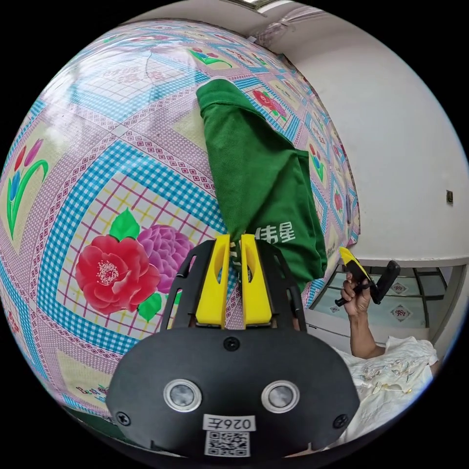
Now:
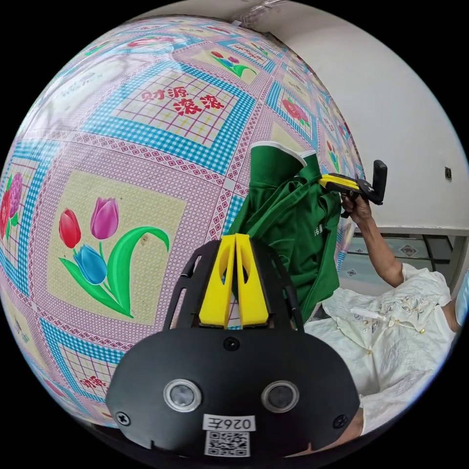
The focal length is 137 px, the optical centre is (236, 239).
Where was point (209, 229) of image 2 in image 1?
[76, 168]
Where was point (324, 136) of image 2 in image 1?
[307, 138]
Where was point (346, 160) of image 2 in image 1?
[336, 177]
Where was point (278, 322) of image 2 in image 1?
on the gripper
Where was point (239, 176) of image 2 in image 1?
[138, 124]
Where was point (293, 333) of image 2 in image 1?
on the gripper
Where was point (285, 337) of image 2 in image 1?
on the gripper
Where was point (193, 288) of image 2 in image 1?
on the gripper
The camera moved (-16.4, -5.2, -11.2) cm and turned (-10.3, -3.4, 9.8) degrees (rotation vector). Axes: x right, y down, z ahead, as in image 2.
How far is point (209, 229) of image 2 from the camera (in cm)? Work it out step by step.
In image 1: (76, 168)
Lens distortion: too large to triangulate
Depth by eye ~ 18.8 cm
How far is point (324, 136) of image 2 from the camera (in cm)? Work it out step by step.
In image 1: (307, 138)
Lens distortion: too large to triangulate
Depth by eye ~ 43.4 cm
